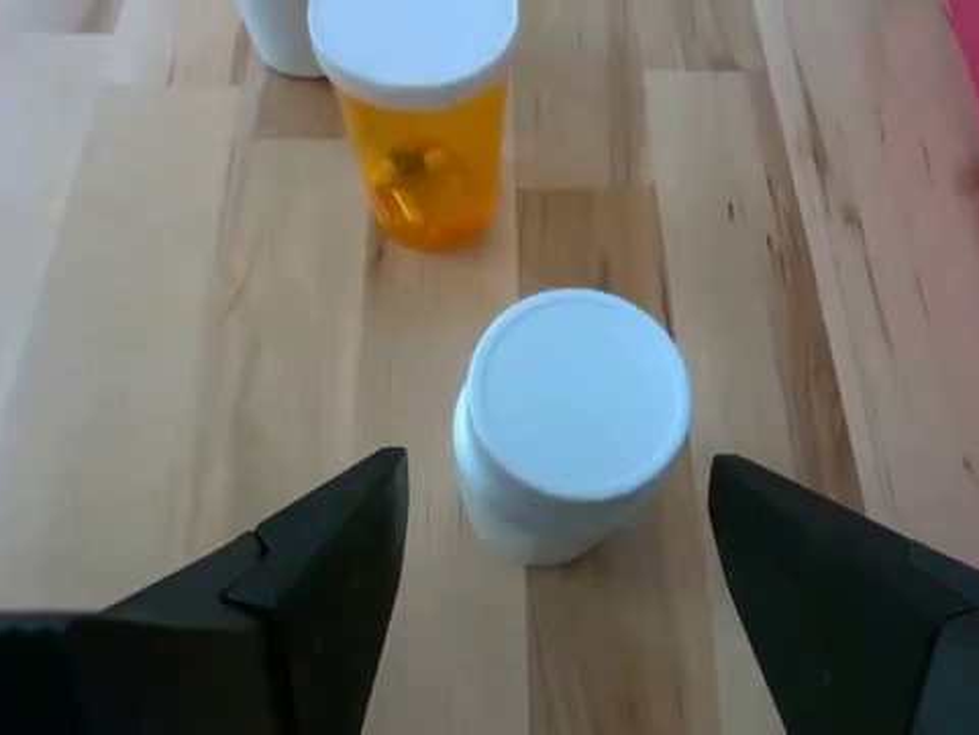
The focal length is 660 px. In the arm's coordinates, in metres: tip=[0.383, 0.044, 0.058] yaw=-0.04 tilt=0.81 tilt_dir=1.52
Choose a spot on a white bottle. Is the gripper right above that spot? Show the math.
White bottle: at (572, 419)
Where the gripper would land: (571, 488)
Gap right in the picture ≈ 0.000 m
Gap up in the picture ≈ 0.007 m
Picture right, in the arm's axes = (cos(yaw), sin(yaw)) = (cos(-0.04), sin(-0.04)) = (0.999, -0.040)
Picture up, in the arm's axes = (-sin(yaw), cos(yaw)) = (0.040, 0.999)
Move = gap right × picture right + gap up × picture up = 0.000 × (0.999, -0.040) + 0.007 × (0.040, 0.999) = (0.000, 0.007) m
New position = tip + move = (0.383, 0.044) + (0.000, 0.007) = (0.383, 0.051) m
Distance to move = √(0.000² + 0.007²) = 0.007 m
Lined up (within 0.02 m)? 0.007 < 0.02, so yes
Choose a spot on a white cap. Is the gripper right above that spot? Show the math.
White cap: at (413, 54)
Where the gripper would land: (571, 488)
Gap right in the picture ≈ -0.029 m
Gap up in the picture ≈ 0.086 m
Picture right, in the arm's axes = (cos(yaw), sin(yaw)) = (cos(-0.04), sin(-0.04)) = (0.999, -0.040)
Picture up, in the arm's axes = (-sin(yaw), cos(yaw)) = (0.040, 0.999)
Move = gap right × picture right + gap up × picture up = -0.029 × (0.999, -0.040) + 0.086 × (0.040, 0.999) = (-0.026, 0.087) m
New position = tip + move = (0.383, 0.044) + (-0.026, 0.087) = (0.357, 0.131) m
Distance to move = √((-0.026)² + 0.087²) = 0.091 m
Lined up (within 0.02 m)? 0.091 ≥ 0.02, so no
